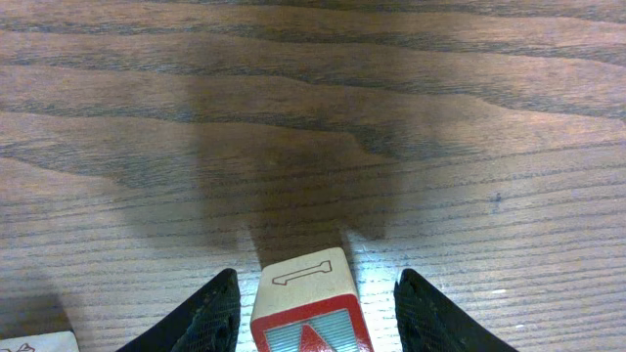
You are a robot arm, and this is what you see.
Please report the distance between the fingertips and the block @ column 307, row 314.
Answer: 1.6cm
